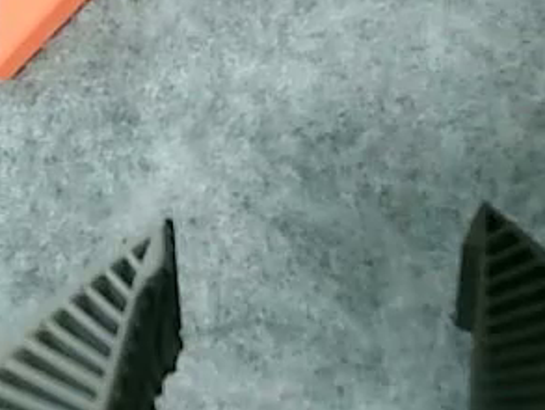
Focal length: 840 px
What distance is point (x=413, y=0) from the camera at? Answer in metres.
0.167 m.
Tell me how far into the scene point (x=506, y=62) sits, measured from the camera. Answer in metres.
0.164 m.
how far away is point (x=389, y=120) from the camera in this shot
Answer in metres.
0.167 m.
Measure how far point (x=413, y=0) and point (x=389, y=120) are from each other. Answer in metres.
0.025 m.
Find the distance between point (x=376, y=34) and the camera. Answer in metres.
0.168 m.
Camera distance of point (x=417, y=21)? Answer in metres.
0.166 m.
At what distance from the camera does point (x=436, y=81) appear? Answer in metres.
0.164 m.
